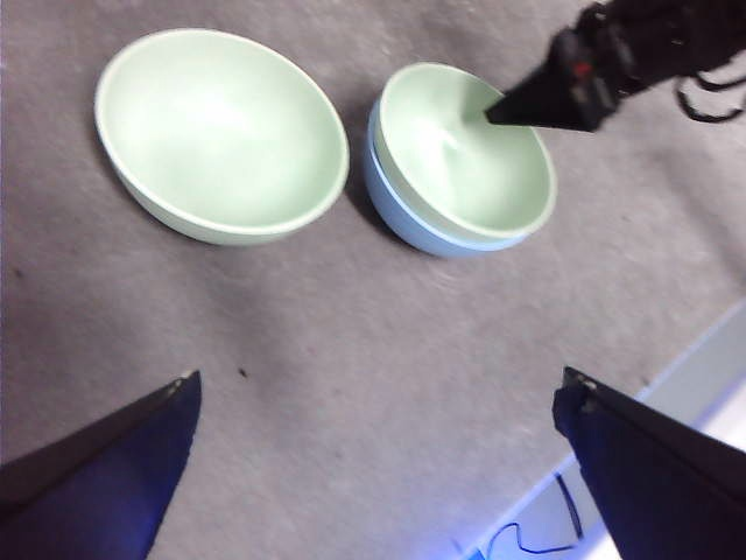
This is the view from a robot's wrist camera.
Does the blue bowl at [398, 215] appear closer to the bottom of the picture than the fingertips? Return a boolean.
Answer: False.
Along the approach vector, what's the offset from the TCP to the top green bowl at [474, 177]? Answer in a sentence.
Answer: In the pointing direction, the distance still to close between the jaws and the top green bowl at [474, 177] is 31.6 centimetres.
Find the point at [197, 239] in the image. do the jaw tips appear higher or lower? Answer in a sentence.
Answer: In the image, the jaw tips appear lower than the point at [197, 239].
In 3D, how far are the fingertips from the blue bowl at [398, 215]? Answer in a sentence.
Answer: The distance separating the blue bowl at [398, 215] from the fingertips is 24.0 centimetres.
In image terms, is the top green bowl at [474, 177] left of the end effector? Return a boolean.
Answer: False
